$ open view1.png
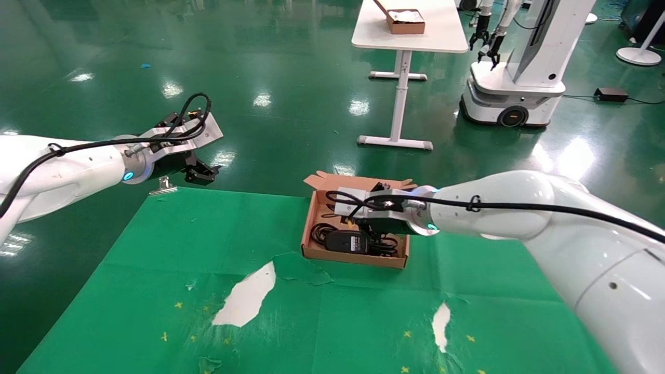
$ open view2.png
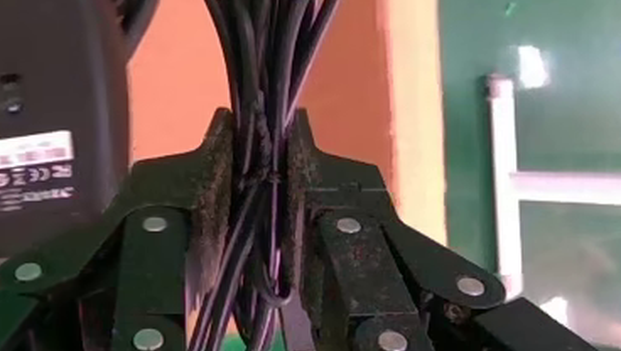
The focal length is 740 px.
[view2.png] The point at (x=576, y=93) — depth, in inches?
66.1 inches

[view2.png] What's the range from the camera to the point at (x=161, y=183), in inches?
4.7 inches

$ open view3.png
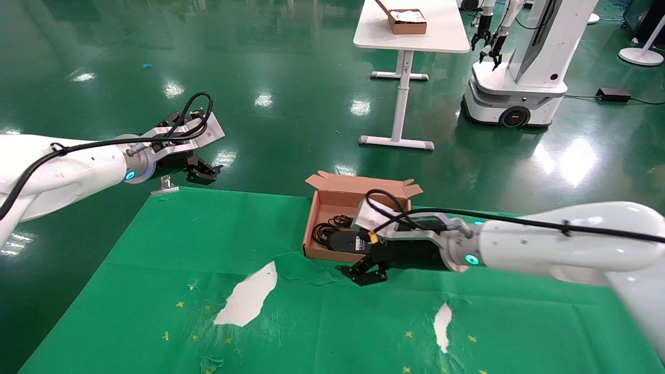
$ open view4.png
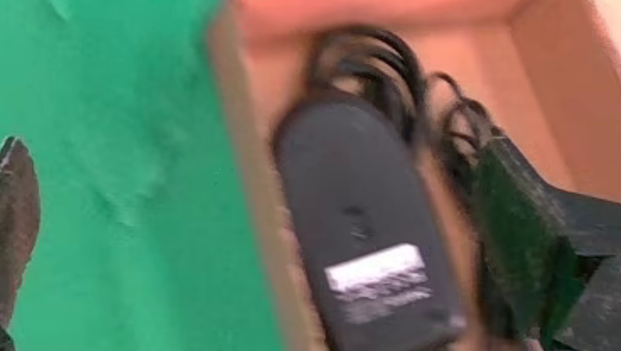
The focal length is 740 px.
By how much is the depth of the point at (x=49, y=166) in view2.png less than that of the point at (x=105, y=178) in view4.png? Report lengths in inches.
3.2 inches

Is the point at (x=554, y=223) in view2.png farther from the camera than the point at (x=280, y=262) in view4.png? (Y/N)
Y

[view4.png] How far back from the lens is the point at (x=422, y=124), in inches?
13.3 inches

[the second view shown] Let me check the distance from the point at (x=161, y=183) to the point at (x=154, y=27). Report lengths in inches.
6.6 inches

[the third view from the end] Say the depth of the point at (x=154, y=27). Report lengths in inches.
10.7 inches

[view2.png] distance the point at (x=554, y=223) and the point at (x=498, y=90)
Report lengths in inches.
14.3 inches

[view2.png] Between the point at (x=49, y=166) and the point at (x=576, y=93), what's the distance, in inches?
63.7 inches

